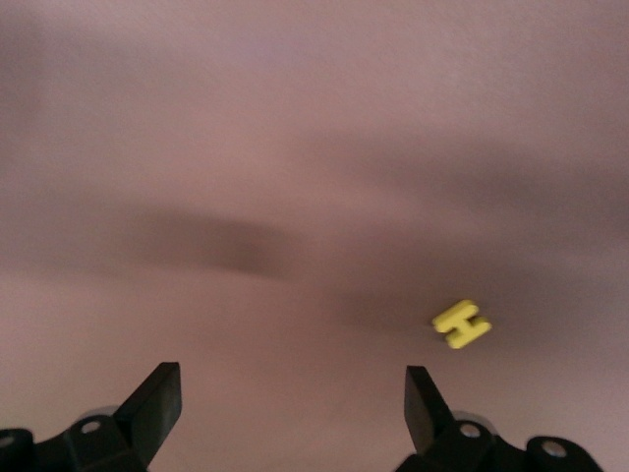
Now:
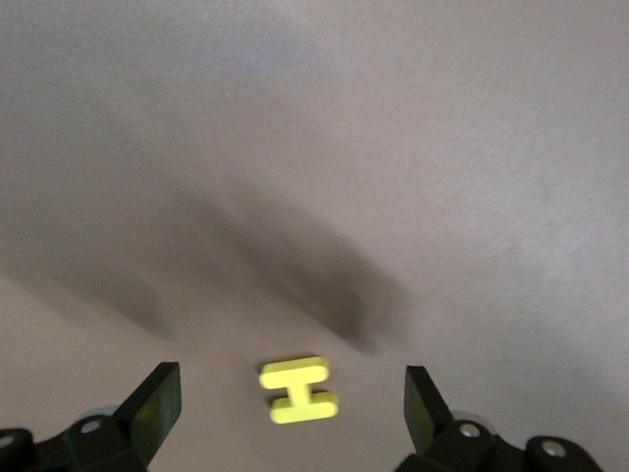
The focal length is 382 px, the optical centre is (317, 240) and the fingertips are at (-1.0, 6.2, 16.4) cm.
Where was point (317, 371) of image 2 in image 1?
[469, 308]
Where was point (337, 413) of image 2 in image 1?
[492, 328]
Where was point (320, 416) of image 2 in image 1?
[481, 333]
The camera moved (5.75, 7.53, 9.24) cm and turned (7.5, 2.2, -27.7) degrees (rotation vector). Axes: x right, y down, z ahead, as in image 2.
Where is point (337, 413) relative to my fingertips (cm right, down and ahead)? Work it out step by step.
Same point in image 1: (492, 328)
Lens distortion: small
Without the rotation = (492, 328) rotated by (-7.5, -2.2, 27.7) degrees = (409, 451)
Shift in x = 409 - 337 = 72 px
Pixels from centre = 409 - 317 = 92 px
Depth = (focal length × move right - pixels from centre × move ahead) / shift = (382 × 5.75 - 92 × 9.24) / 72 = (2196.5 - 850.08) / 72 = 1346.42 / 72 = 18.7 cm
Right of the camera = (x - centre x) × depth / focal length = (337 - 317) × 18.7 / 382 = 1.0 cm
Down from the camera = (y - centre y) × depth / focal length = (413 - 240) × 18.7 / 382 = 8.5 cm
Offset = (right, down, depth) - fingertips = (1.0, 8.5, 18.7) - (-1.0, 6.2, 16.4) = (2.0, 2.3, 2.3) cm
If I closed now, would that point be between the fingertips? no
